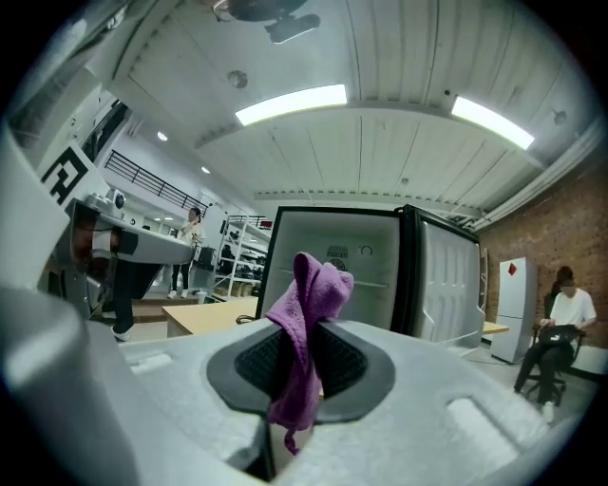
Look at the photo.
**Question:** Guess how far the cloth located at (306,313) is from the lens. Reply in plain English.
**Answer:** The camera is separated from the cloth located at (306,313) by 0.091 m.

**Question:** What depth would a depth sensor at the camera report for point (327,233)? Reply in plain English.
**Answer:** Looking through the camera, point (327,233) is about 0.609 m away.

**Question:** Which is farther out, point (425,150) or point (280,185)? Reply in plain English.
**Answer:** Looking at point (425,150) and point (280,185), the one further back is point (280,185).

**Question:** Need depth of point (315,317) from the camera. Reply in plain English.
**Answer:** Measured from the camera, point (315,317) is 0.090 m away.

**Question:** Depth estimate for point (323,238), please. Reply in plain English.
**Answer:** Point (323,238) sits 0.635 m from the camera.

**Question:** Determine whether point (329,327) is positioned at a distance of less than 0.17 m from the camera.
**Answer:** Yes.

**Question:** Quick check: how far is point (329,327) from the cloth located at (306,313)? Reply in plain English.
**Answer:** The estimated distance from the cloth located at (306,313) to point (329,327) is 0.018 m.

